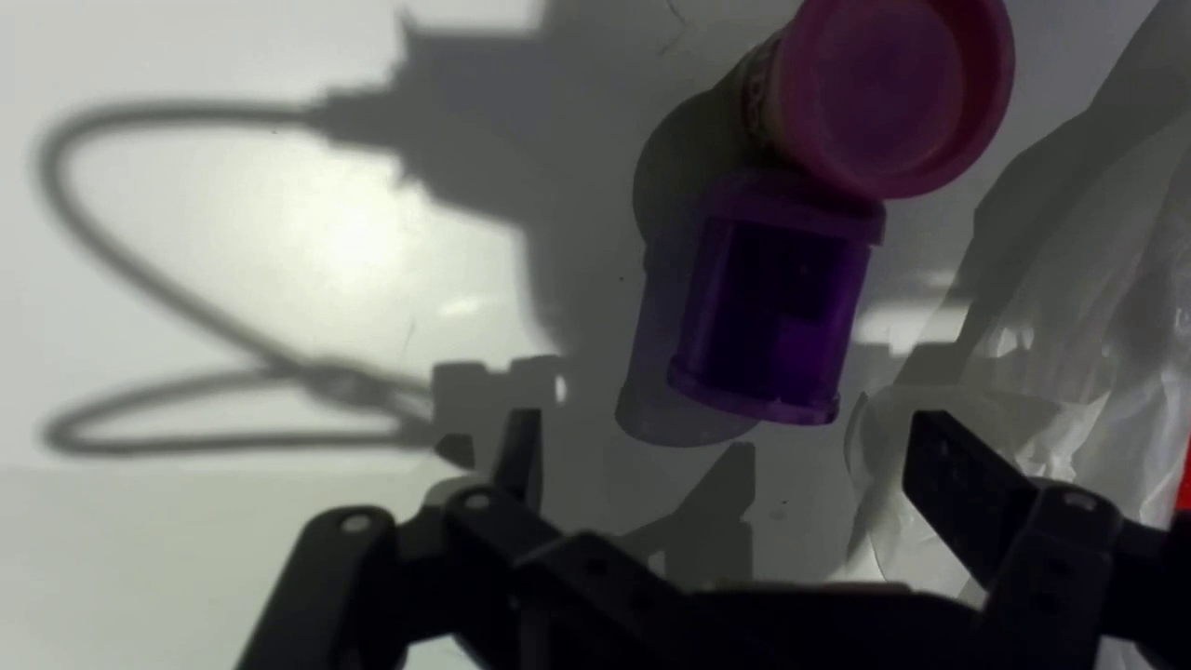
The purple bottle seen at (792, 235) is the goal: which vertical direction on screen gets the pink lid there?
[A] down
[B] up
=> [A] down
Must the pink lid go left or right to be in the horizontal centre of the picture?
[A] right
[B] left
=> [B] left
Assuming the camera doesn't move, which way should the purple bottle be pushed sideways so it sits in the horizontal centre of the image?
[A] left
[B] right
=> [A] left
Is the purple bottle too big across to fit between gripper fingers set to 8 cm?
[A] No
[B] Yes
=> [A] No
